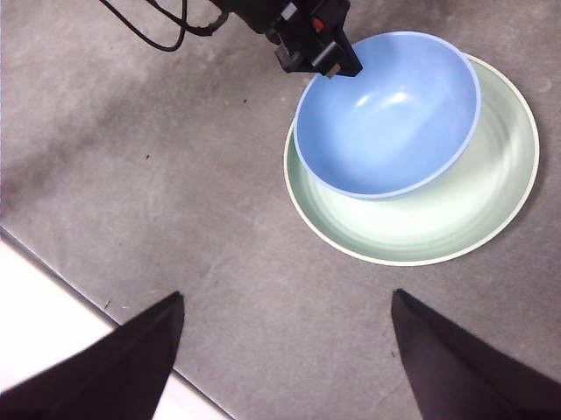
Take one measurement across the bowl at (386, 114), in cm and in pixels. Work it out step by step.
Physical size: about 13.7 cm
Edges: (315, 175), (464, 56)
Size in pixels = sqrt((464 - 315)^2 + (175 - 56)^2) = 191 px
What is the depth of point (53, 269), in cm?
41.4
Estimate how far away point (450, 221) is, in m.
0.317
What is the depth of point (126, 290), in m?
0.381
